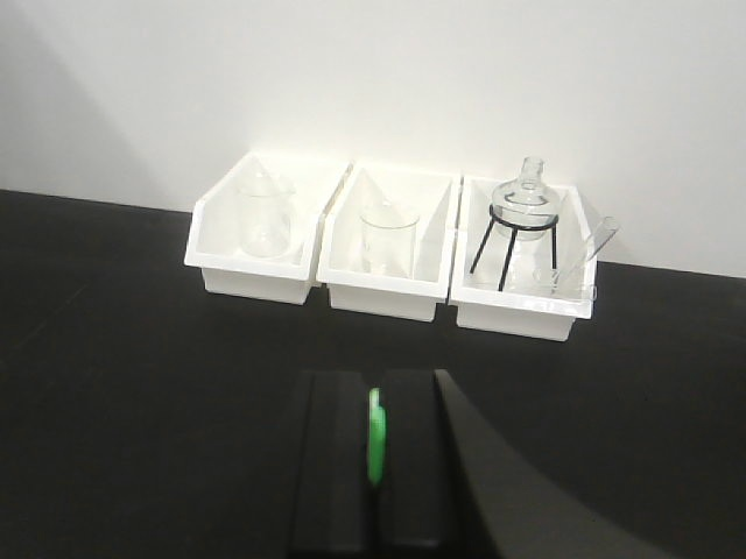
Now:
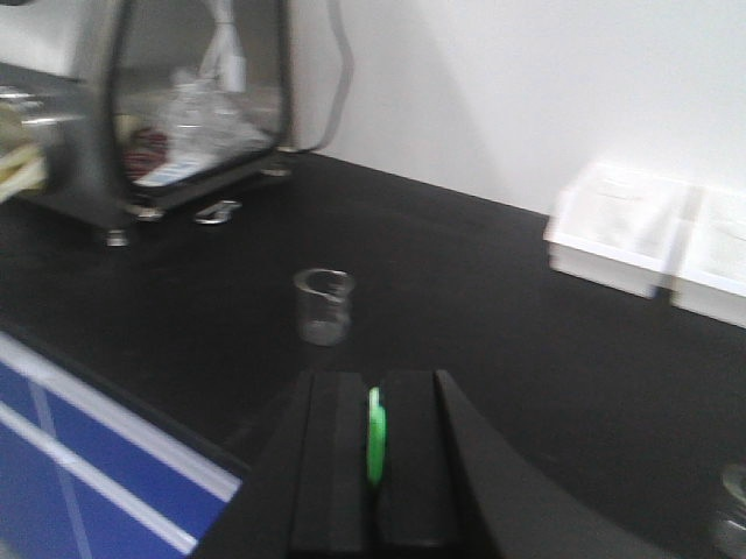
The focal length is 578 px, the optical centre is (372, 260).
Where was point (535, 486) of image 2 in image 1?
on the gripper
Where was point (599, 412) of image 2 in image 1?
[210, 495]
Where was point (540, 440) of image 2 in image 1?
out of view
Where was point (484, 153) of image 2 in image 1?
[128, 154]
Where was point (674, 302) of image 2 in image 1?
[332, 305]
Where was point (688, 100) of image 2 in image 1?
[319, 76]
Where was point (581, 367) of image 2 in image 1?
[203, 430]
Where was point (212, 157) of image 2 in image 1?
out of view
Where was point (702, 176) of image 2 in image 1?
[354, 156]
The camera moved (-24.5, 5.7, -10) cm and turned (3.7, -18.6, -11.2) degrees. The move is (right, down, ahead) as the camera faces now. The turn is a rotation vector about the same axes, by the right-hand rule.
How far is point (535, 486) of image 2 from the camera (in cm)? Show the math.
Match in image 1: it moves with the camera, so can't triangulate
Estimated depth ~ 7.9 cm
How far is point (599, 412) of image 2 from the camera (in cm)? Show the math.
Match in image 1: (210, 495)
Lens distortion: small
Without the rotation = (210, 495) rotated by (-3.7, 18.6, 11.2) degrees = (354, 510)
Shift in x = 354 - 599 = -245 px
Pixels from centre = 354 - 372 = -18 px
Depth = (focal length * move right - pixels from centre * move ahead) / shift = (578 * (-24.5) - (-18) * (-10)) / (-245) = (-14161 - 180) / (-245) = -14341 / (-245) = 58.5 cm
